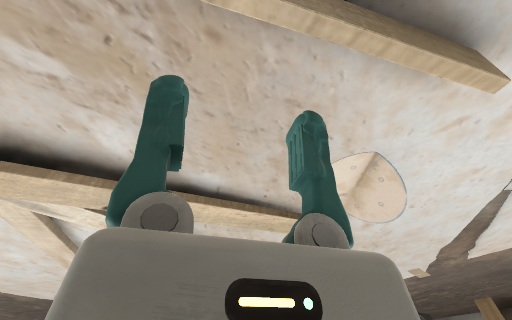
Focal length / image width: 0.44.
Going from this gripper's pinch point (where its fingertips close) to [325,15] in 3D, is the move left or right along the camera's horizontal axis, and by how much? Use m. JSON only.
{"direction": "right", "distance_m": 0.052}

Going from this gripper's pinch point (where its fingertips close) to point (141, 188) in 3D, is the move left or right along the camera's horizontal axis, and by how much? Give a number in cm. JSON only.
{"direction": "left", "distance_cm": 2.6}

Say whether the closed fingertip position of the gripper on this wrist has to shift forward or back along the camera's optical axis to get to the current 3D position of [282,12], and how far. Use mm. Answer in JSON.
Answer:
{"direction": "forward", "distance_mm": 31}

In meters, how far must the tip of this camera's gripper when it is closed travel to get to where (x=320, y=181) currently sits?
0.053

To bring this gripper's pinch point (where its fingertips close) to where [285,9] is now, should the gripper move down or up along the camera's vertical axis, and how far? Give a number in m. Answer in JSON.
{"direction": "up", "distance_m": 0.072}

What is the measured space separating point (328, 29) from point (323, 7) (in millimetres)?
16

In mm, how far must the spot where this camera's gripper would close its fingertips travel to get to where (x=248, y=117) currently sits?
156

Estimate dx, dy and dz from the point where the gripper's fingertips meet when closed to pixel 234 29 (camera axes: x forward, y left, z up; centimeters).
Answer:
(8.4, 1.1, 8.9)

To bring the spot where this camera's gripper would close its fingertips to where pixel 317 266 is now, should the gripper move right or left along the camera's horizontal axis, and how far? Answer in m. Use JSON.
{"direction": "right", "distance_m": 0.020}

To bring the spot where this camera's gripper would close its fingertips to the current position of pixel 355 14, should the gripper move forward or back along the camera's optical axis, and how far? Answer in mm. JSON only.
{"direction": "forward", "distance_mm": 55}

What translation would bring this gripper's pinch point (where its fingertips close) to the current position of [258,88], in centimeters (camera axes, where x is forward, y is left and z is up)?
(12.7, -1.0, 5.1)

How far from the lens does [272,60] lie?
22.6 cm

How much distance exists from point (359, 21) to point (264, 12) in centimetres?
7.0

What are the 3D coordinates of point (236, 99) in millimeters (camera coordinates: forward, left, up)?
(256, 21, 65)

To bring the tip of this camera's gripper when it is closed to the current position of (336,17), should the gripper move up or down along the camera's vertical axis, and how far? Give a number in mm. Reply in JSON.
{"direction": "up", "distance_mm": 71}

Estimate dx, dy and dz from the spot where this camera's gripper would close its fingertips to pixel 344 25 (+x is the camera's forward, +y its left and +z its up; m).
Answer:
(0.038, -0.066, 0.067)

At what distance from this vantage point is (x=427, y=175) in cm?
37.8

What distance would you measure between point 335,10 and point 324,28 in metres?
0.020

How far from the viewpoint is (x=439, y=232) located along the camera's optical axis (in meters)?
0.546

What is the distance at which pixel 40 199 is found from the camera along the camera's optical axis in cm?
30.0
